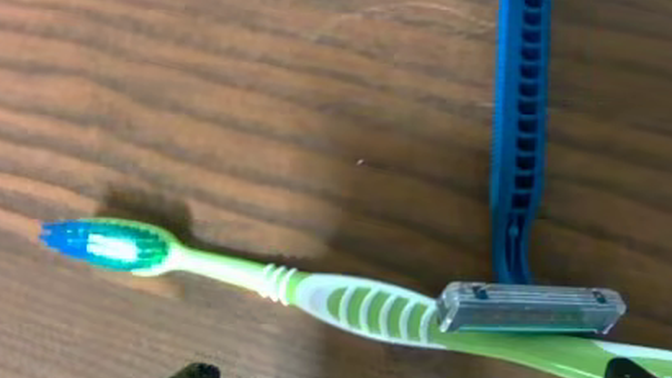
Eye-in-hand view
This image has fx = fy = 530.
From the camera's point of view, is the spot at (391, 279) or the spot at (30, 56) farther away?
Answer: the spot at (30, 56)
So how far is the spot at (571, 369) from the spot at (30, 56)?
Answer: about 18.0 centimeters
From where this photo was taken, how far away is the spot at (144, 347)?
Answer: about 15.3 centimeters
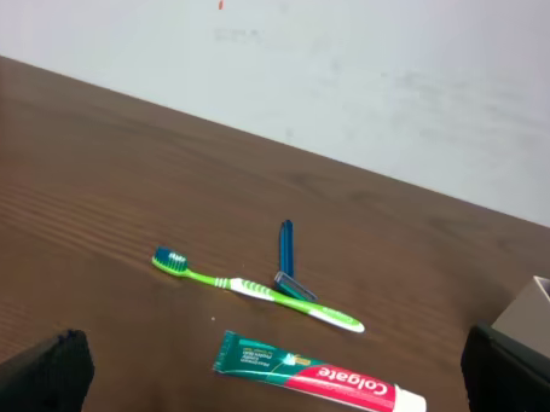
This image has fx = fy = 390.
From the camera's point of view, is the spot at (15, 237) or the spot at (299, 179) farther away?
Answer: the spot at (299, 179)
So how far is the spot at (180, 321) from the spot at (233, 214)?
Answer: about 15.8 centimeters
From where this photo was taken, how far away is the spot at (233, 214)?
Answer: about 42.6 centimeters
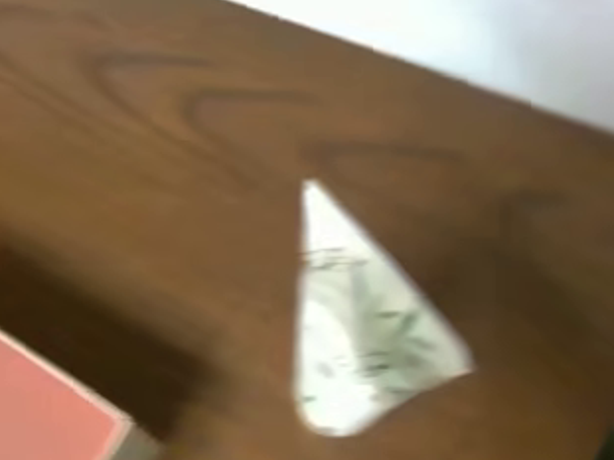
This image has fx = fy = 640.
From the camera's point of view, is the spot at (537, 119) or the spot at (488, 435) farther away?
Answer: the spot at (537, 119)
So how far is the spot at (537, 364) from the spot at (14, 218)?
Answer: about 35.7 centimeters
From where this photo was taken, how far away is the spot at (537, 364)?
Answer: about 39.8 centimeters
